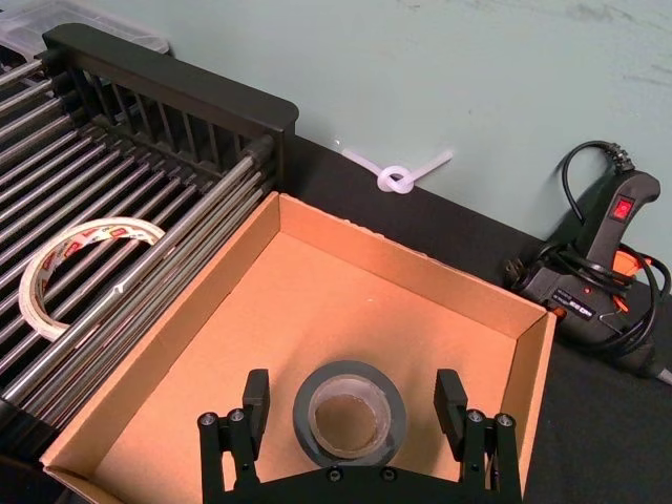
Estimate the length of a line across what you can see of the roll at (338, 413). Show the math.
Physical size ~ 5.8 cm
Opposite edges: (293, 415), (404, 411)
Size in the image = sqrt((404 - 293)**2 + (415 - 411)**2) = 111 px
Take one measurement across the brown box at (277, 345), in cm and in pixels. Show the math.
Physical size ~ 23.1 cm
Opposite edges: (130, 353), (551, 333)
Size in the image = sqrt((551 - 130)**2 + (353 - 333)**2) = 421 px
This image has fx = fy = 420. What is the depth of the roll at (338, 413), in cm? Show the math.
Depth = focal length * physical size / size in the image = 420 * 5.8 / 111 = 21.9 cm
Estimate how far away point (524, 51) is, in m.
0.24
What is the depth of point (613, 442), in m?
0.24
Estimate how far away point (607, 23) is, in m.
0.21
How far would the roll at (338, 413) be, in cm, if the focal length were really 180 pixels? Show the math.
Depth = focal length * physical size / size in the image = 180 * 5.8 / 111 = 9.4 cm
